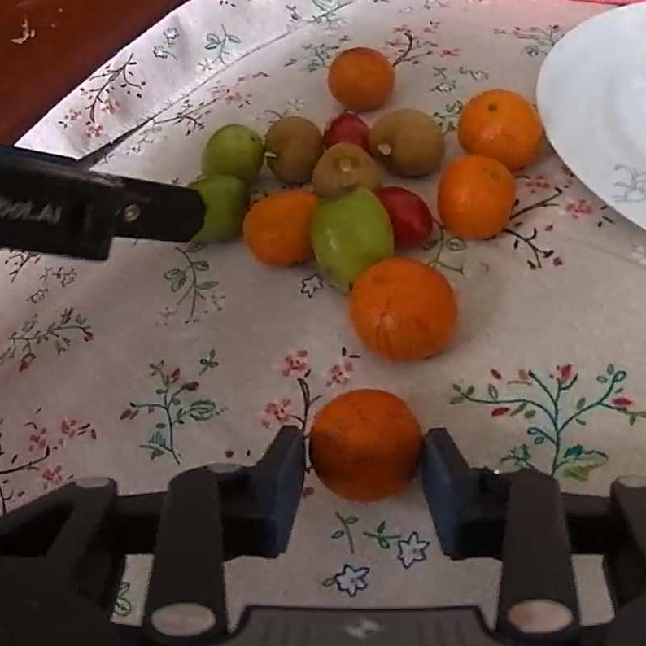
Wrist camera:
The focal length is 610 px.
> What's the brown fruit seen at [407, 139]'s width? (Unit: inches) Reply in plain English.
In reality, the brown fruit seen at [407, 139] is 1.2 inches wide.
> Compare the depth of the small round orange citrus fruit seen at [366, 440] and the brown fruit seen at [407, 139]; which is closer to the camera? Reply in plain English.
Of the small round orange citrus fruit seen at [366, 440] and the brown fruit seen at [407, 139], the shallower in depth is the small round orange citrus fruit.
